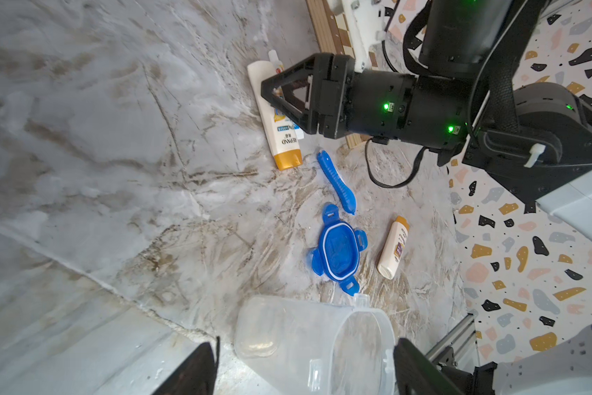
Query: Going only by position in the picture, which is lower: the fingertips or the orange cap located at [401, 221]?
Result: The fingertips are lower in the picture.
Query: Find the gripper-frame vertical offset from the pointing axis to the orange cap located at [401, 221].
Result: You'd move 4.8 in down.
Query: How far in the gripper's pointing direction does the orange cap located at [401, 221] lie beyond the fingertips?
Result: Still 13.5 in.
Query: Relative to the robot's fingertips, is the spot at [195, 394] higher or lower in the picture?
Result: In the picture, the spot at [195, 394] appears lower than the robot's fingertips.
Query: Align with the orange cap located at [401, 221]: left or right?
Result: Right, judging by the image.
